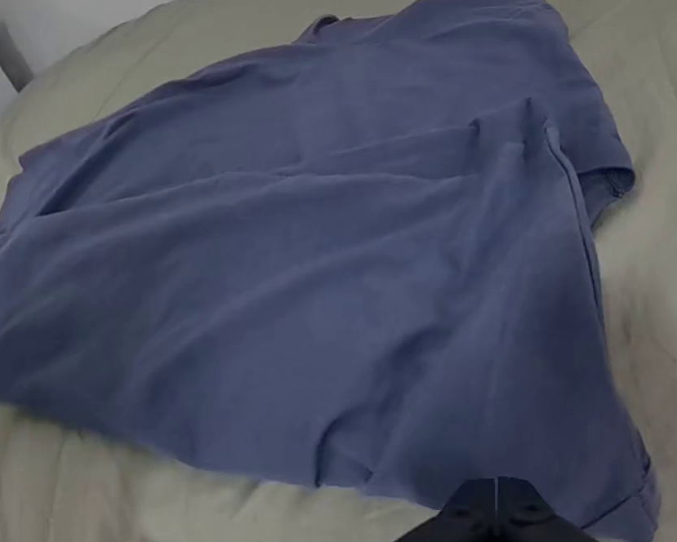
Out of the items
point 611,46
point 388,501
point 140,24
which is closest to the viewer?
point 388,501

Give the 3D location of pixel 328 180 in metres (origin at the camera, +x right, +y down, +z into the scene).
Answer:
(-0.006, -0.043, 0.224)

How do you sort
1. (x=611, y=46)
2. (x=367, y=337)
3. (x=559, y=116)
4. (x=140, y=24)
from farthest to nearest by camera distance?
(x=140, y=24) > (x=611, y=46) > (x=559, y=116) > (x=367, y=337)

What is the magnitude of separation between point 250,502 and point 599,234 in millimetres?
184

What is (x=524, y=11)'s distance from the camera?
0.264 meters

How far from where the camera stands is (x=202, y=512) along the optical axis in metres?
0.177

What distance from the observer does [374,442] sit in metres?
0.156

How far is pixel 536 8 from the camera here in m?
0.262

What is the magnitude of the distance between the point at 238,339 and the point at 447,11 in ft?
0.859

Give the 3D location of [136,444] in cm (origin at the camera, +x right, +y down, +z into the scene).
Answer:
(-10.5, 8.1, 21.2)

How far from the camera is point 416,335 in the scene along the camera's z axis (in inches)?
6.45

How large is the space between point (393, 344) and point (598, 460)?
82mm

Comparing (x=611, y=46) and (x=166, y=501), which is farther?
(x=611, y=46)

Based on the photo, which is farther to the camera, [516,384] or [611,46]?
[611,46]

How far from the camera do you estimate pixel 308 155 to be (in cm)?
27.0

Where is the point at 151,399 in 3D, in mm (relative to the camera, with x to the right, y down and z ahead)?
(-94, 59, 214)

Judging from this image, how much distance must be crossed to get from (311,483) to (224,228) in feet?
0.455

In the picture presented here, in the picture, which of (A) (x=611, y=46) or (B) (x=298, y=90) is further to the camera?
(B) (x=298, y=90)

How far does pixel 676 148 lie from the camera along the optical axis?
0.600 feet

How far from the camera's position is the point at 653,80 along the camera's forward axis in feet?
0.710

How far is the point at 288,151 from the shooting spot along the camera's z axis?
28.4cm

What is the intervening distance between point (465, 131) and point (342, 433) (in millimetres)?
150

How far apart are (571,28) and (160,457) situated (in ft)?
1.199
